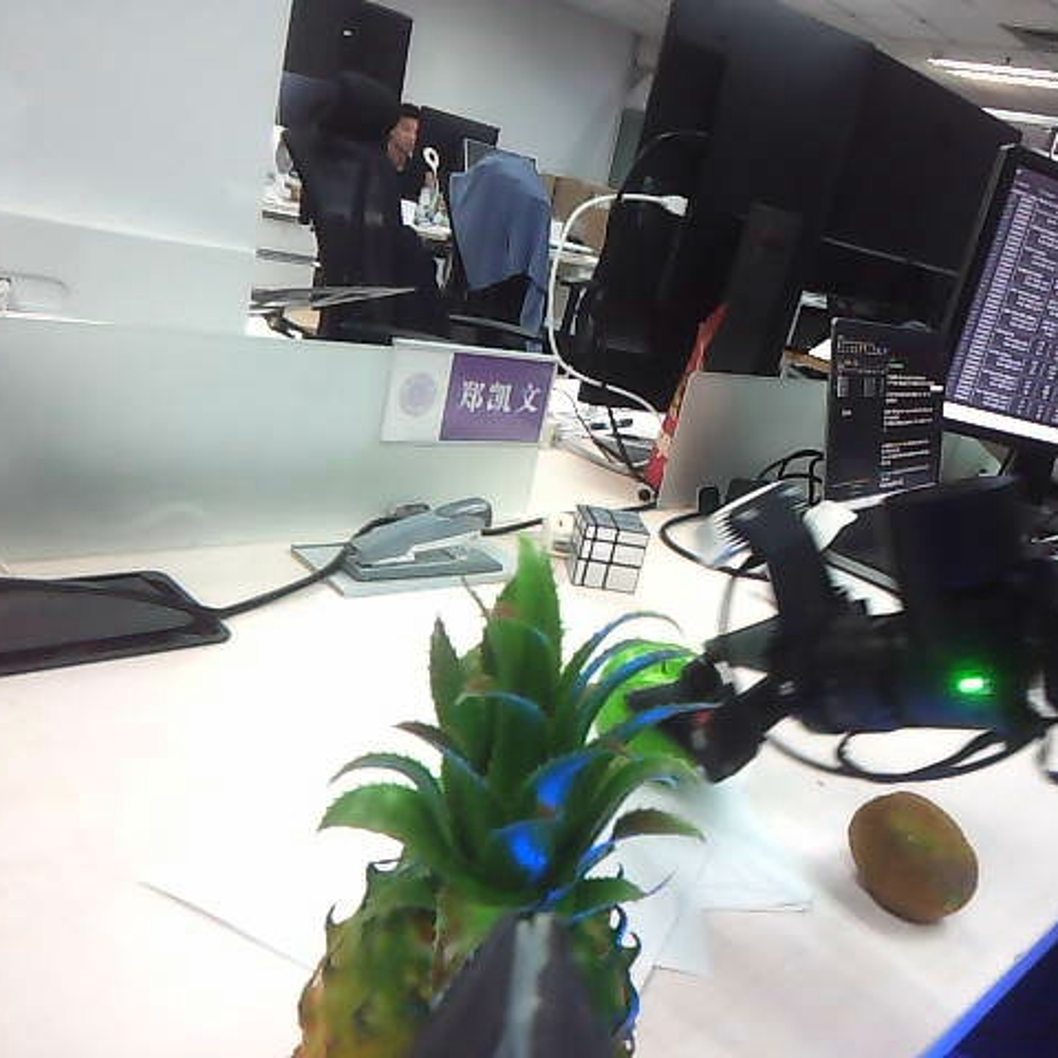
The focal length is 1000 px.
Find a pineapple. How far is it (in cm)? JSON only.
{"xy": [503, 832], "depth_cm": 25.2}
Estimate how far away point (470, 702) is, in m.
0.248
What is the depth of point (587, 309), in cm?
127.1
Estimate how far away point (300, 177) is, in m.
2.409
